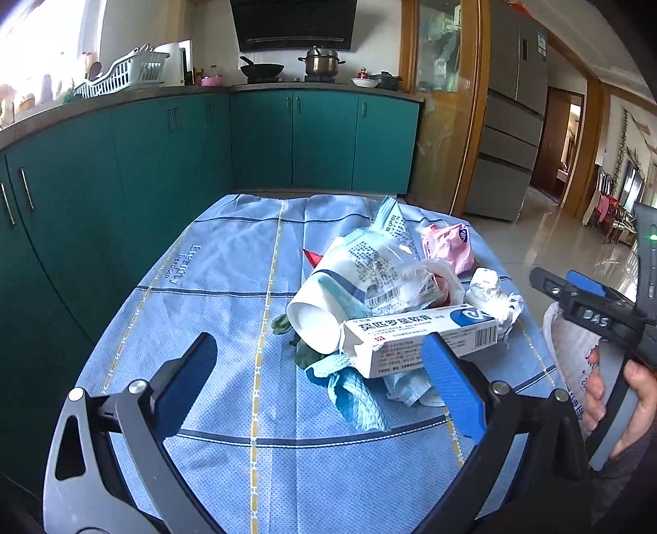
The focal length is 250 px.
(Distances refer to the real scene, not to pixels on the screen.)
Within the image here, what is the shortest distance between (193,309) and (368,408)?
8.23 inches

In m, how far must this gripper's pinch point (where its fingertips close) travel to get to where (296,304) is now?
0.059

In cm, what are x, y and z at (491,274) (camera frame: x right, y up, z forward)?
(18.7, -1.1, 22.7)

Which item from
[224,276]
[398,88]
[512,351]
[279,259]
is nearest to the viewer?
[512,351]

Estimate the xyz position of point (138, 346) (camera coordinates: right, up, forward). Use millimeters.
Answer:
(-186, -85, 201)

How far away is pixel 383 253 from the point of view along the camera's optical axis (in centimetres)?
18.2

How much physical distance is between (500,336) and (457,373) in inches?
8.49

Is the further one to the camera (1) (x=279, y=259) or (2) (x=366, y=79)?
(2) (x=366, y=79)

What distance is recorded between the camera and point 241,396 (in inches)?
7.07

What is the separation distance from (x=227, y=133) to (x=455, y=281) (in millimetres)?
1639

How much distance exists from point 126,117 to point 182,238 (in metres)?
0.574

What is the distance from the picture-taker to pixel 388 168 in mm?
1651

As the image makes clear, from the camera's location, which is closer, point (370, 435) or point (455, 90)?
point (370, 435)

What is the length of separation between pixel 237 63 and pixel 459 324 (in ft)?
7.465

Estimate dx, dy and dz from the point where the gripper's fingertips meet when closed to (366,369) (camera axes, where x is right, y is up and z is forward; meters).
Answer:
(0.028, -0.025, 0.003)

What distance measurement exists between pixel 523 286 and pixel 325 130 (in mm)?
1557

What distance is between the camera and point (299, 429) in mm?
162

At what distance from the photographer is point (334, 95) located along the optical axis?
4.403ft

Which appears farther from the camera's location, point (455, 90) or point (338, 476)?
point (455, 90)

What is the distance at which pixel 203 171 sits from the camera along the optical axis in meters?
1.149

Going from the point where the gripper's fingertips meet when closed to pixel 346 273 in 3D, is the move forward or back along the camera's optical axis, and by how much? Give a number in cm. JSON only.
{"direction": "forward", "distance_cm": 6.0}

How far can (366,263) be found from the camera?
7.32 inches

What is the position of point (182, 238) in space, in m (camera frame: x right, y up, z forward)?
(-0.217, 0.041, 0.359)

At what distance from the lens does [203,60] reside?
4.700 ft

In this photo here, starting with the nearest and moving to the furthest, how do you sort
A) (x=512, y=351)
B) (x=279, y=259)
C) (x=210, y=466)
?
(x=210, y=466)
(x=512, y=351)
(x=279, y=259)

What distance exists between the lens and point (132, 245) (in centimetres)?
66.0

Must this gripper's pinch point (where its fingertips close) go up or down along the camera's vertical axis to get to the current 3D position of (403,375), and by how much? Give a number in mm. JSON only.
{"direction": "down", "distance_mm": 48}
